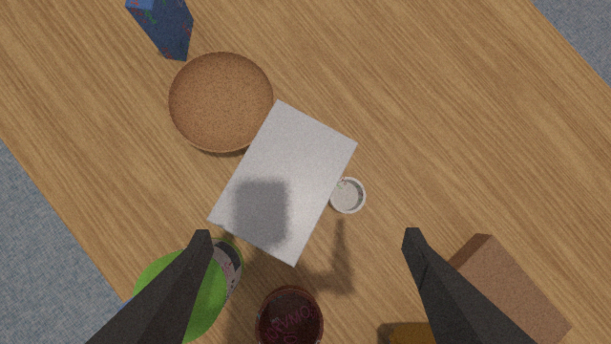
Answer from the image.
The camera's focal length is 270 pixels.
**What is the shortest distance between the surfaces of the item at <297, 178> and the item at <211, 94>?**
Approx. 7 mm.

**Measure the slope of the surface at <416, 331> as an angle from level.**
Approx. 90 deg.

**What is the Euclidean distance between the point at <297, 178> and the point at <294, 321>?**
Approx. 154 mm.

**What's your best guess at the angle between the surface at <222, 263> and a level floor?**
Approx. 90 deg.

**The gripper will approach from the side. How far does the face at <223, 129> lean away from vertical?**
Approx. 90 deg.

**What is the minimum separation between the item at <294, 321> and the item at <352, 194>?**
Approx. 79 mm.

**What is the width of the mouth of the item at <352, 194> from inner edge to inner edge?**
Approx. 31 mm.

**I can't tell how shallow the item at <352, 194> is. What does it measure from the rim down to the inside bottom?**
Approx. 16 mm.

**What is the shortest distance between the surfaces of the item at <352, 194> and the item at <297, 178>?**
Approx. 5 mm.

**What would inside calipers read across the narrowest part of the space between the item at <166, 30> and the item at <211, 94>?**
Approx. 21 mm.

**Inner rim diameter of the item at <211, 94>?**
Approx. 99 mm.

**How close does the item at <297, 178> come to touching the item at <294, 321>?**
Approx. 28 mm.

